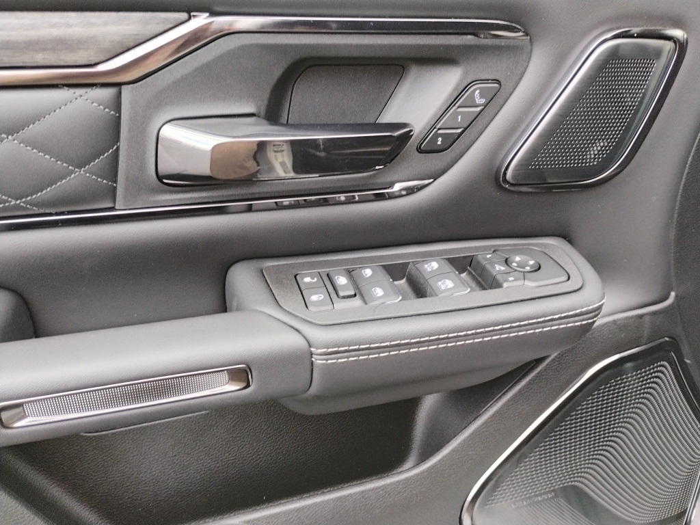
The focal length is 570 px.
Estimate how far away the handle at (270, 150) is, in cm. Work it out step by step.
Endpoints: (157, 148), (411, 139)
Physical size: about 16.1 cm
Size in pixels = sqrt((411 - 157)^2 + (148 - 139)^2) = 254 px
Depth = focal length * physical size / size in pixels = 570 * 16.1 / 254 = 36.1 cm
